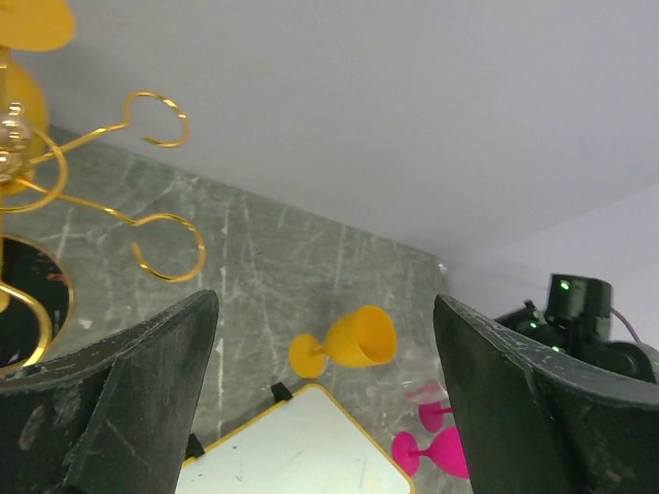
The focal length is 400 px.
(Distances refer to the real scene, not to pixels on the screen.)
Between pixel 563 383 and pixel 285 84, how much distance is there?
0.52m

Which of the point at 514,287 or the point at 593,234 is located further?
the point at 514,287

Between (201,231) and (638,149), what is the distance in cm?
73.0

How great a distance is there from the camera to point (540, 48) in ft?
1.58

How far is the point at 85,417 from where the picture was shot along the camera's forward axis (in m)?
0.07

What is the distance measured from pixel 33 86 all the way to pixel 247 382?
440 millimetres

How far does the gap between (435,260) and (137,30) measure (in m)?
0.82

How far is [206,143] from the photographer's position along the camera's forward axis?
614 millimetres

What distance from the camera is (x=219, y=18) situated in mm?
433

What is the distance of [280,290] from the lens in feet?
2.28

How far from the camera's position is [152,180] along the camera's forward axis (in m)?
0.62

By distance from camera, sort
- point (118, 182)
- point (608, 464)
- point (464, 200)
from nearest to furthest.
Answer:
point (608, 464) < point (118, 182) < point (464, 200)

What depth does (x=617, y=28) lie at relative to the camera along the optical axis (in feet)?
1.51

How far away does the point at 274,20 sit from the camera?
43.7 centimetres

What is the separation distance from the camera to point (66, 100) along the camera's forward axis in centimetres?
51.9

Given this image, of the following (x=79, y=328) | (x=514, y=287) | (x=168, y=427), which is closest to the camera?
(x=168, y=427)

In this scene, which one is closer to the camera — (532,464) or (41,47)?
(532,464)

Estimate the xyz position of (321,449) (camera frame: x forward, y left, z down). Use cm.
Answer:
(54.4, 0.9, 27.1)

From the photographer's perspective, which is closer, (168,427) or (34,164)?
(168,427)

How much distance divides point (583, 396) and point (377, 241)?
857 mm

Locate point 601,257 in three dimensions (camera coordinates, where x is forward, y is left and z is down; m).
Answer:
(0.797, -0.547, 0.016)

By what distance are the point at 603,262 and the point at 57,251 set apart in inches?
36.74

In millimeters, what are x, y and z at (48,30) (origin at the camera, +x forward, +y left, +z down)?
(272, 190, -149)
